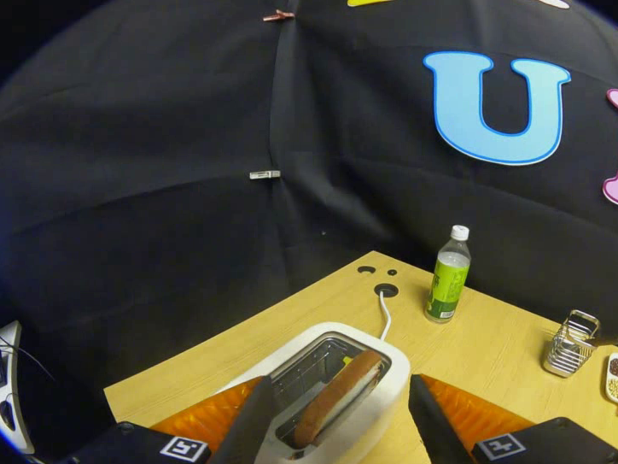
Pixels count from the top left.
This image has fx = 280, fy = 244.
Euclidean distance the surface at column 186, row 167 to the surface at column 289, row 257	0.501 metres
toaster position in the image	column 340, row 437
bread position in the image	column 340, row 396
